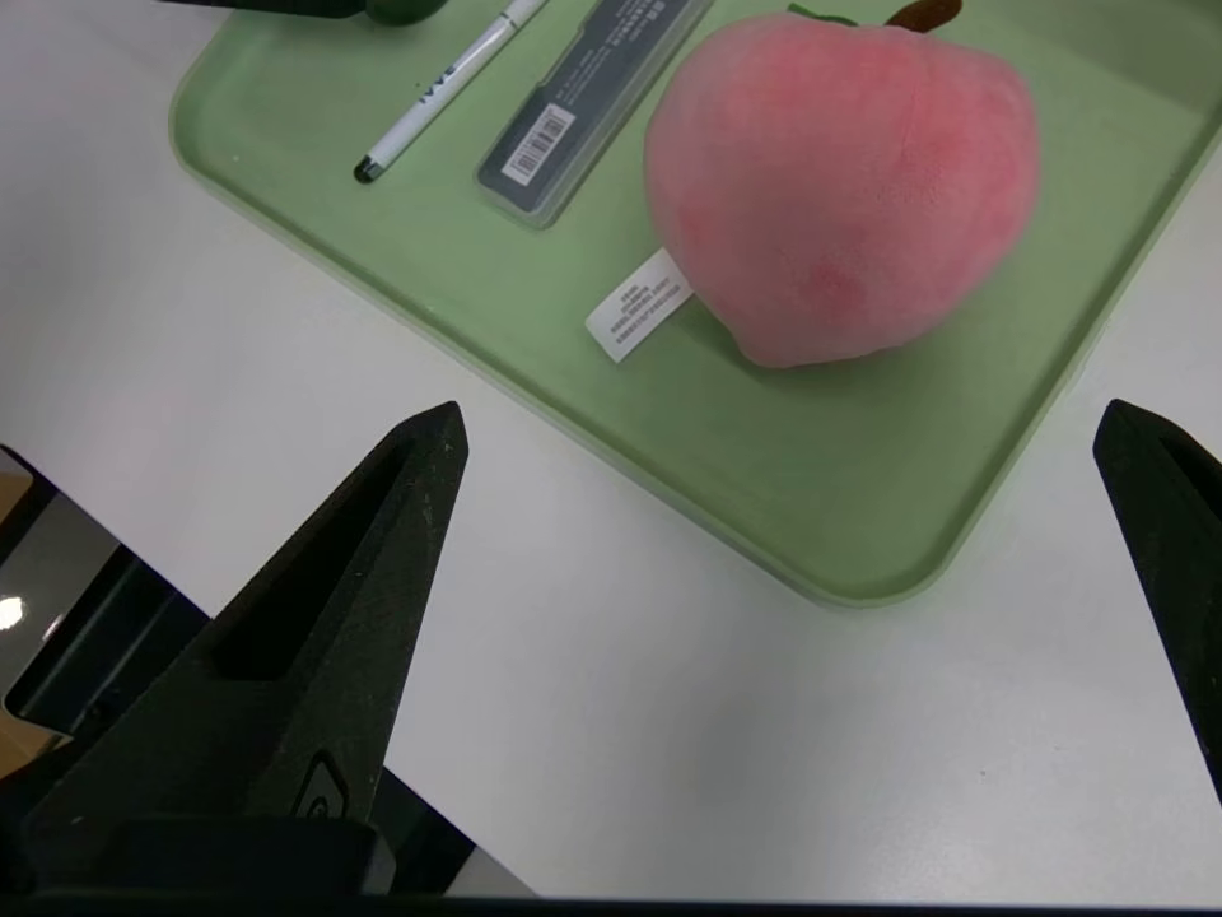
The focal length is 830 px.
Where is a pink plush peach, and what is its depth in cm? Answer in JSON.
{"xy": [844, 142], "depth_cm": 22.9}
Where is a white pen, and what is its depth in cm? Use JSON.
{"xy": [386, 150], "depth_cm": 34.3}
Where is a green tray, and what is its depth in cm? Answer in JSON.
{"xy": [833, 462], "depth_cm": 29.9}
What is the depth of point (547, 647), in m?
0.305
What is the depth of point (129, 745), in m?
0.066
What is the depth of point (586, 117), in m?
0.321
